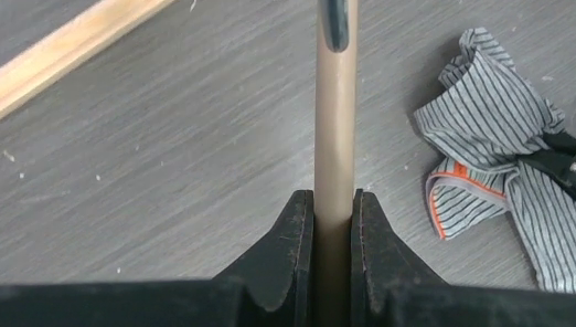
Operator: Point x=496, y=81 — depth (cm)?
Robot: 35cm.
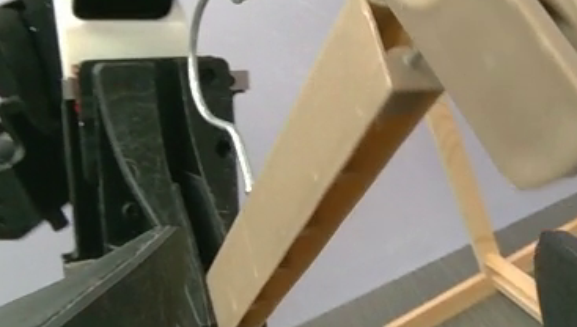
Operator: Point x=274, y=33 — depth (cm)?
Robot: 81cm.
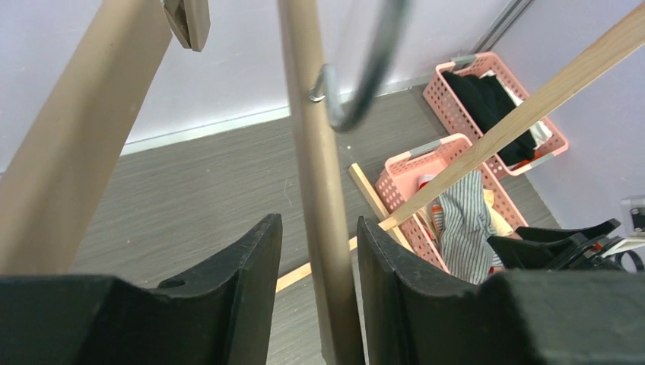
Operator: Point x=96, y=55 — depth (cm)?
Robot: 11cm.
